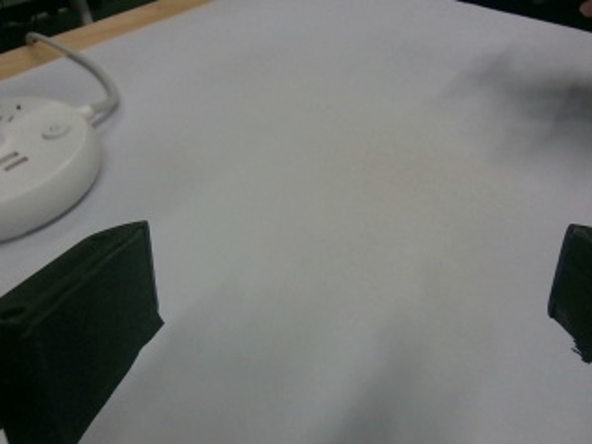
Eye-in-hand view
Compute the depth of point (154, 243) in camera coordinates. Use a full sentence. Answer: Point (154, 243) appears at a camera distance of 23.6cm.
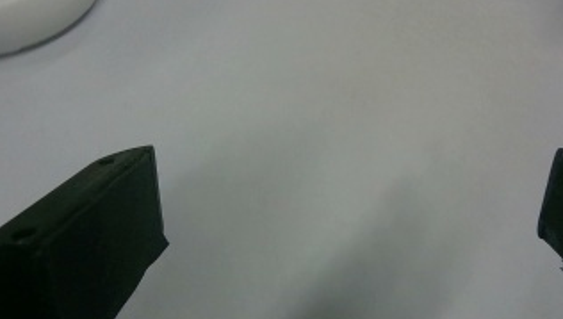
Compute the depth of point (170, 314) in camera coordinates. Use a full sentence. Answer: Point (170, 314) appears at a camera distance of 15.1cm.
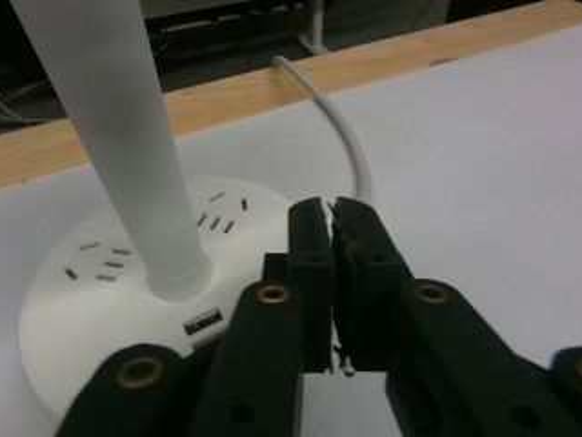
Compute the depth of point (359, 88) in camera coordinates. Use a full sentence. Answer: Point (359, 88) appears at a camera distance of 30.0cm.
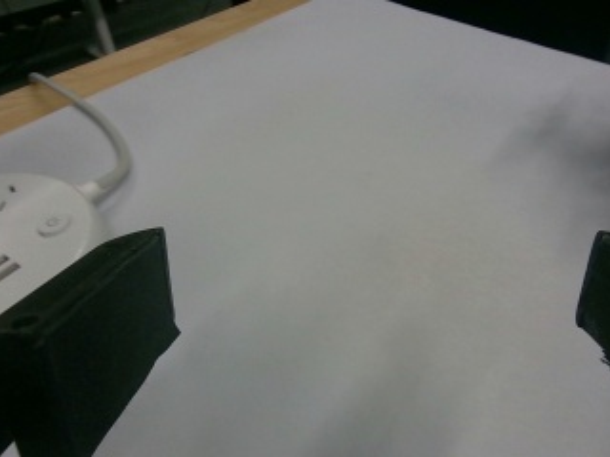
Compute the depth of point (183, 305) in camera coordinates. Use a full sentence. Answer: Point (183, 305) appears at a camera distance of 23.1cm.
